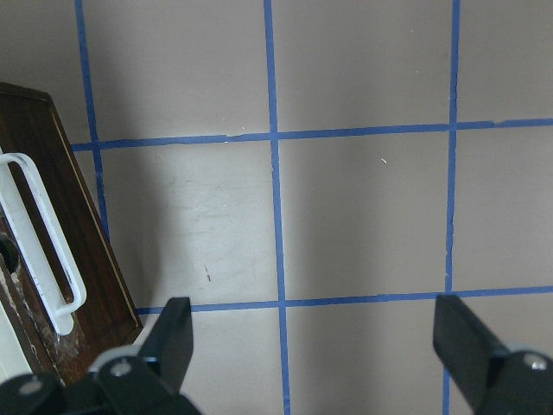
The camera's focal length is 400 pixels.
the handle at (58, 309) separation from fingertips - 341mm.
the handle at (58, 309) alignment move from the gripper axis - Left: 239mm and down: 111mm.
